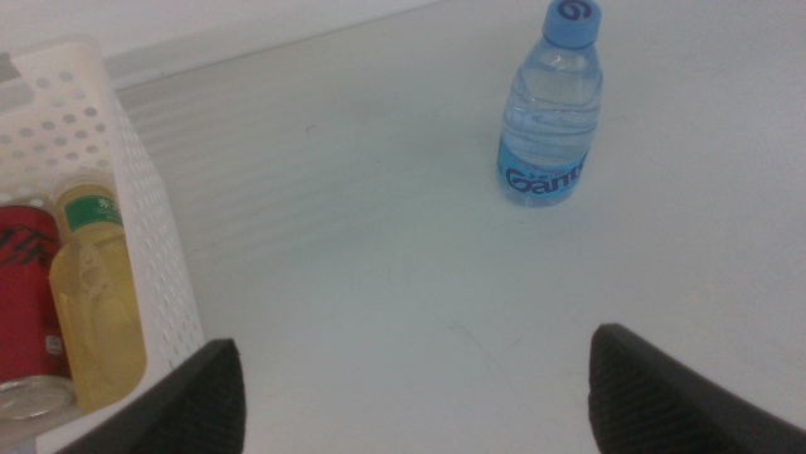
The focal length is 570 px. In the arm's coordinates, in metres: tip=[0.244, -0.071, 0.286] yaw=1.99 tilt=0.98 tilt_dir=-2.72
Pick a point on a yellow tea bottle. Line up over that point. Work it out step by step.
Yellow tea bottle: at (95, 290)
Where the gripper would land: below the image
Error right in the image: about -0.194 m
Error up in the image: about 0.129 m
Image right, in the arm's axes = (cos(yaw), sin(yaw)) = (cos(1.99), sin(1.99)) = (-0.407, 0.913)
Image up, in the arm's axes = (-sin(yaw), cos(yaw)) = (-0.913, -0.407)
Move = error right * image right + error up * image up = -0.194 * (-0.407, 0.913) + 0.129 * (-0.913, -0.407) = (-0.039, -0.230) m
Goal = tip + move = (0.244, -0.071) + (-0.039, -0.230) = (0.205, -0.301) m
Distance to move = sqrt((-0.039)^2 + (-0.230)^2) = 0.233 m
Already lined up (within 0.02 m)? 0.233 >= 0.02, so no
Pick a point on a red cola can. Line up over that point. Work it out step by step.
Red cola can: at (25, 290)
Where the gripper would land: below the image
Error right in the image: about -0.237 m
Error up in the image: about 0.131 m
Image right, in the arm's axes = (cos(yaw), sin(yaw)) = (cos(1.99), sin(1.99)) = (-0.407, 0.913)
Image up, in the arm's axes = (-sin(yaw), cos(yaw)) = (-0.913, -0.407)
Move = error right * image right + error up * image up = -0.237 * (-0.407, 0.913) + 0.131 * (-0.913, -0.407) = (-0.023, -0.270) m
Goal = tip + move = (0.244, -0.071) + (-0.023, -0.270) = (0.221, -0.341) m
Distance to move = sqrt((-0.023)^2 + (-0.270)^2) = 0.271 m
Already lined up (within 0.02 m)? 0.271 >= 0.02, so no
